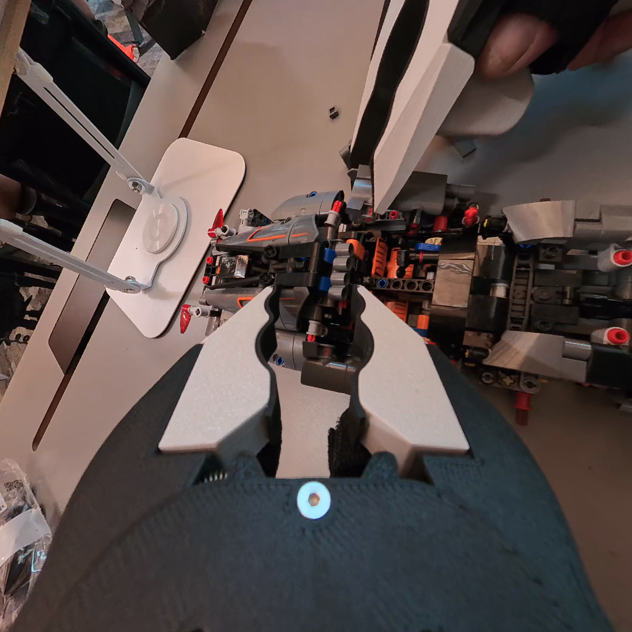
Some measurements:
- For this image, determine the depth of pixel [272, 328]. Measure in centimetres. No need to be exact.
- Approximately 11 centimetres
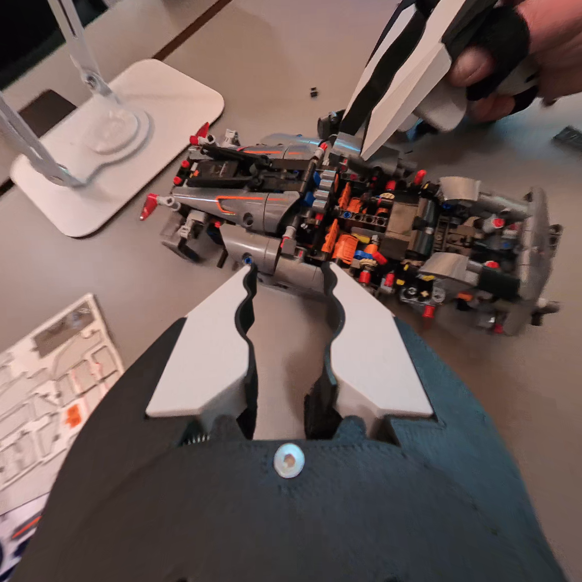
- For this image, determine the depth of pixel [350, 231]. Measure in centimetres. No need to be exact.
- Approximately 18 centimetres
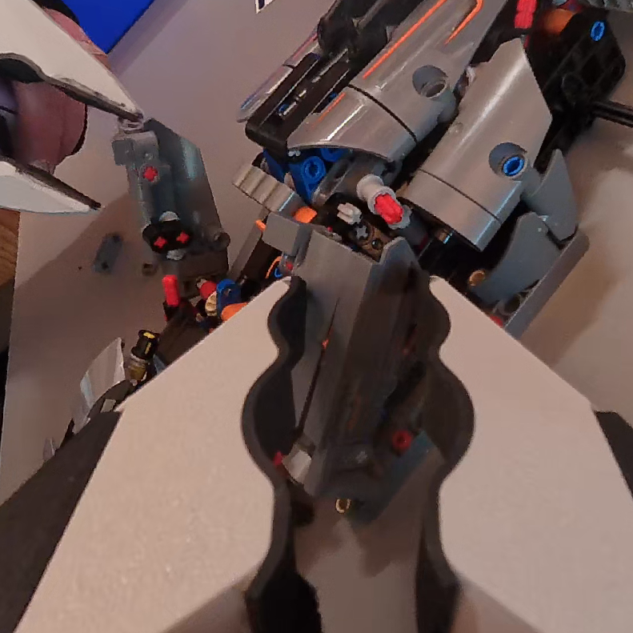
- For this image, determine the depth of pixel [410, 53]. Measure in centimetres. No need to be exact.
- Approximately 15 centimetres
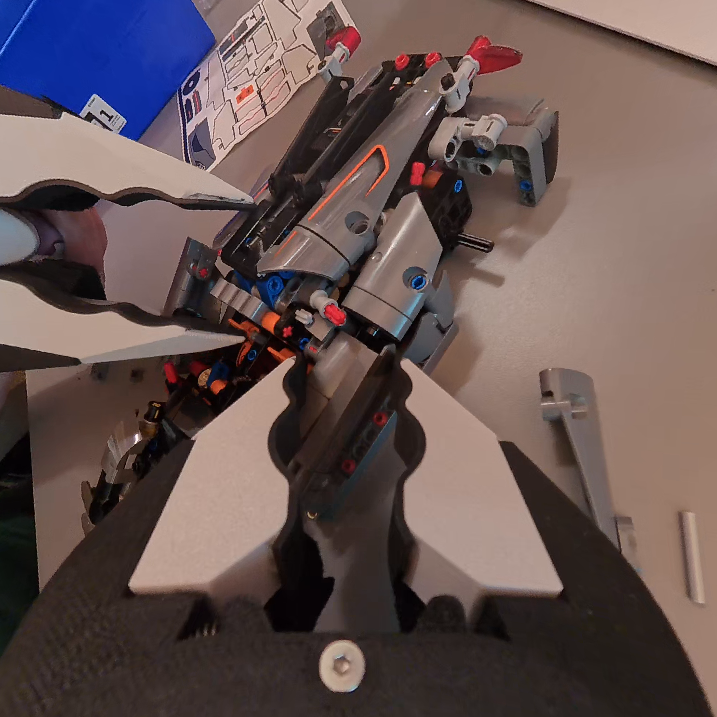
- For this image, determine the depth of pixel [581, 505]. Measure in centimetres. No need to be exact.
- Approximately 12 centimetres
